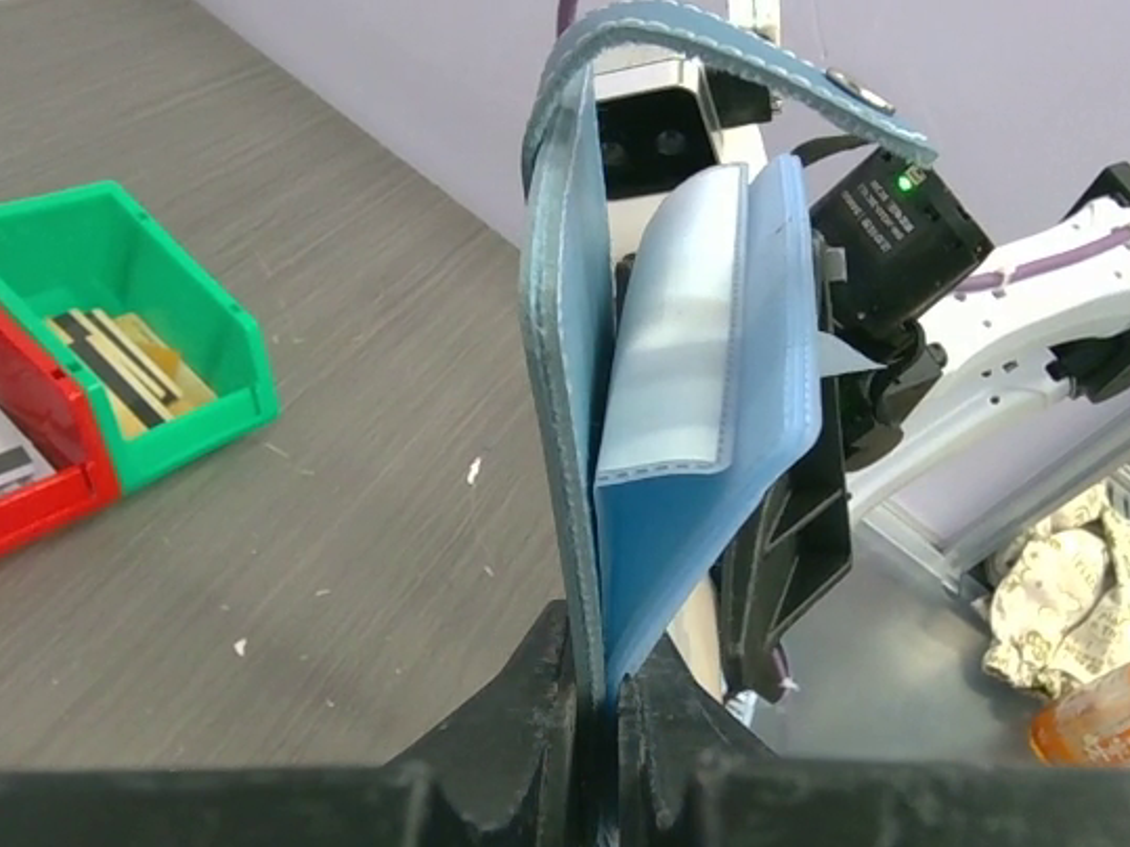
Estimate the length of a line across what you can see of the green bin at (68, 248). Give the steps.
Actual size ≈ 18.4 cm
Edge pixels: (34, 198), (219, 444)
Apparent size = √((219 − 34)² + (444 − 198)²) = 308 px
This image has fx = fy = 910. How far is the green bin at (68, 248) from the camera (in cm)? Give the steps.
Depth = focal length × actual size / apparent size = 910 × 18.4 / 308 = 54.4 cm
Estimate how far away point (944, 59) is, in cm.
69.8
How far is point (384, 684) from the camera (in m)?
0.57
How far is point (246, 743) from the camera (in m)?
0.51
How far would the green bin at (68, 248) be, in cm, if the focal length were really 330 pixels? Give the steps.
Depth = focal length × actual size / apparent size = 330 × 18.4 / 308 = 19.7 cm
